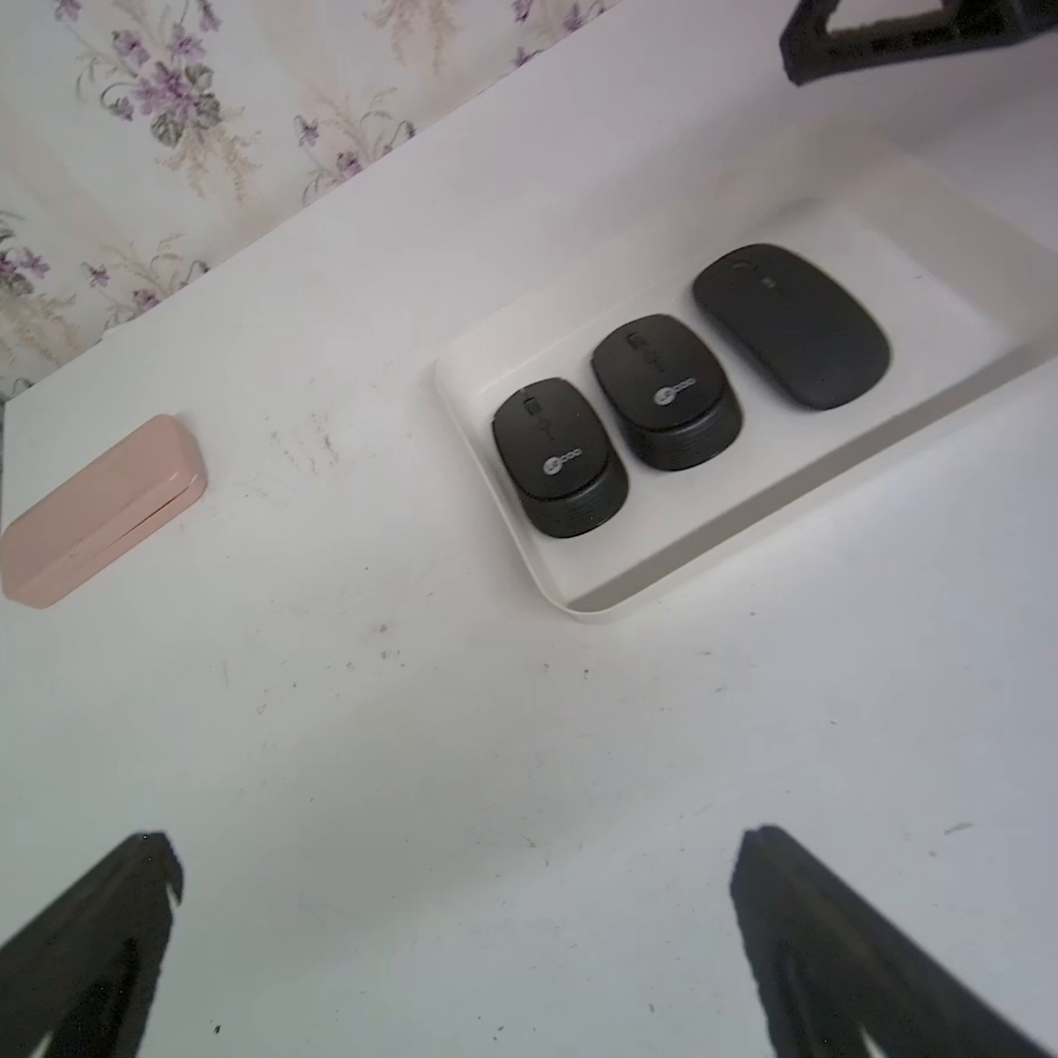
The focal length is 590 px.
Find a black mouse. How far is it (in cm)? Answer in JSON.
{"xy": [781, 306], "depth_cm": 31.6}
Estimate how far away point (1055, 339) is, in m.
0.278
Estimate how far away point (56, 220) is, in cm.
50.6
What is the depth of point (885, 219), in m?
0.341
